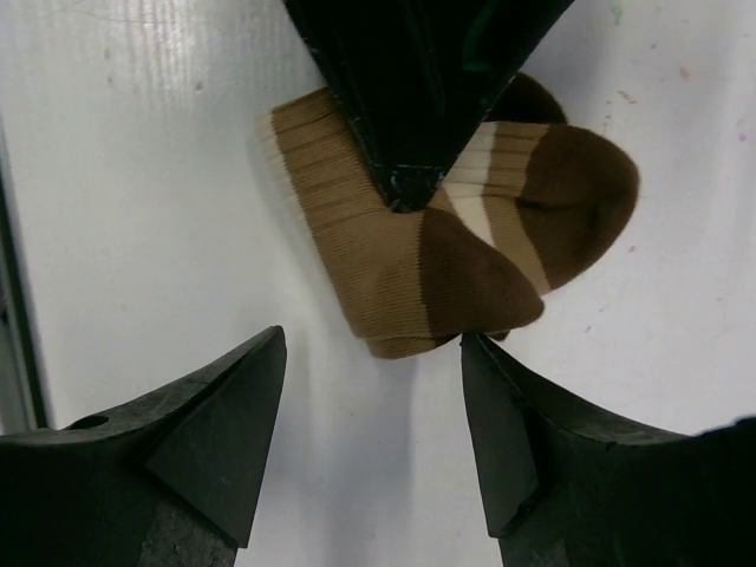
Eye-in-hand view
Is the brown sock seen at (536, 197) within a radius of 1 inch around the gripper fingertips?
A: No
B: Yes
A
